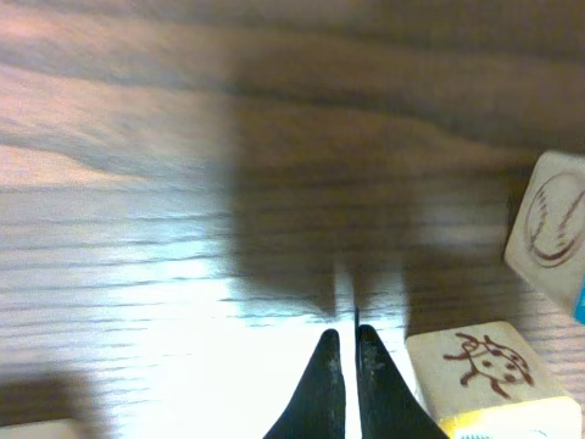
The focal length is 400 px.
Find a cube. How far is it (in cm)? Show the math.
Position in the image: (495, 396)
Endpoints: (418, 380), (557, 380)
Size in the image = 557 − 418 = 139 px
Real size ≈ 3.0 cm
Distance from the camera = focal length × real size / size in the image = 400 × 3.0 / 139 = 8.6 cm
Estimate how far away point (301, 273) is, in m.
0.101
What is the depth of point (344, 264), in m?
0.101
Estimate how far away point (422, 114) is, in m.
0.092
